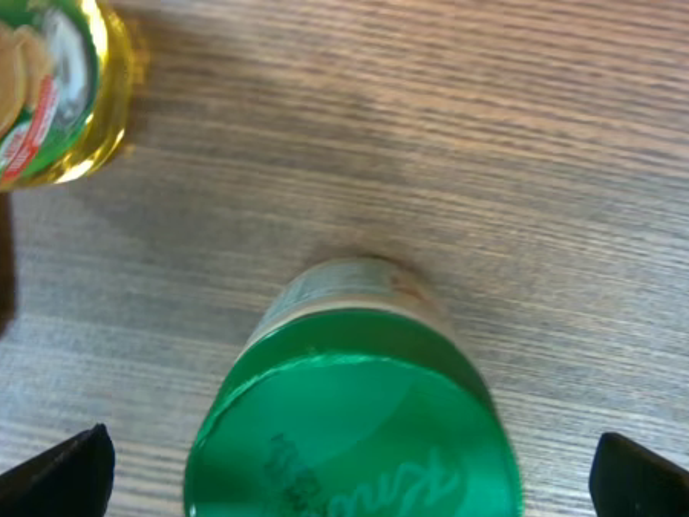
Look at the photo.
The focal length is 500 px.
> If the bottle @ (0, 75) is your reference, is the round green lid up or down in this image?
down
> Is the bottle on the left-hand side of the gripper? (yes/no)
Yes.
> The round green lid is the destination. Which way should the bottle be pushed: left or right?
right
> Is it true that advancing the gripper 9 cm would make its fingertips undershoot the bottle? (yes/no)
No.
